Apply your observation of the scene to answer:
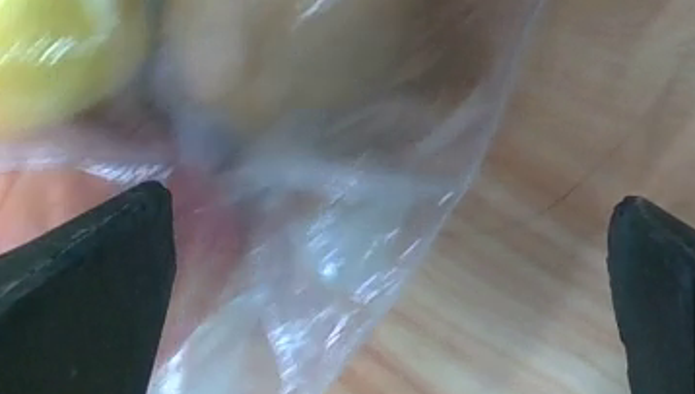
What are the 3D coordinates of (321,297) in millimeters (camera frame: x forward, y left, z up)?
(183, 5, -21)

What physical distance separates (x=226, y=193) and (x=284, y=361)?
43 mm

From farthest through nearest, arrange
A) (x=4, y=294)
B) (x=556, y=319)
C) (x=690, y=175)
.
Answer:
(x=556, y=319)
(x=690, y=175)
(x=4, y=294)

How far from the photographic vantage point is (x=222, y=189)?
17.4 cm

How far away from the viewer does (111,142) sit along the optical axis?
171mm

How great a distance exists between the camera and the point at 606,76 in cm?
15.0

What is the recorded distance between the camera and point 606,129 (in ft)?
0.50

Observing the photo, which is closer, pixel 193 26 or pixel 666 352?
pixel 666 352

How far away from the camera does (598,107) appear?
0.502 ft

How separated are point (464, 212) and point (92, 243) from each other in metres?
0.08

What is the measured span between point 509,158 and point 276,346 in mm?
67

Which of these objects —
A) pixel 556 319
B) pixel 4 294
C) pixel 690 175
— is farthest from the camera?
pixel 556 319

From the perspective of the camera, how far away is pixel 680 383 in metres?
0.10

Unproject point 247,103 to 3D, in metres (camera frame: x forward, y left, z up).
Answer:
(0.168, 0.019, 0.019)

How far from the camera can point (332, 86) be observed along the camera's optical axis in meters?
0.17

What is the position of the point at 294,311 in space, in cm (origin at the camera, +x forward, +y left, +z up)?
(18.6, 1.1, -2.4)

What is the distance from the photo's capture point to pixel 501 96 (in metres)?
0.16

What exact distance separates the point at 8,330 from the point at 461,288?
10.2cm

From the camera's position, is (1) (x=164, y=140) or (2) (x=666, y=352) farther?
(1) (x=164, y=140)

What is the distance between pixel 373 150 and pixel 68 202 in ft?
0.20

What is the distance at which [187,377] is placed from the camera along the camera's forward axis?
19.3 cm

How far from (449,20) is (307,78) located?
0.03 metres

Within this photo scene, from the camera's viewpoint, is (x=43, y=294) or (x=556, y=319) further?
(x=556, y=319)
